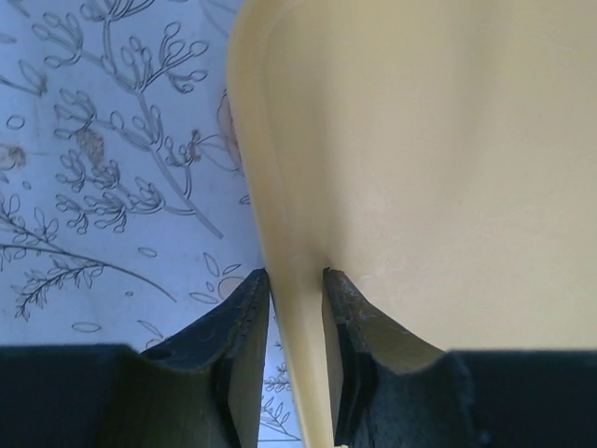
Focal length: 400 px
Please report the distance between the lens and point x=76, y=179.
14.4cm
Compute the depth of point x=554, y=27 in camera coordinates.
13.0cm
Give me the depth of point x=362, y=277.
15.6cm
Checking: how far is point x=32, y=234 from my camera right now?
15.0cm
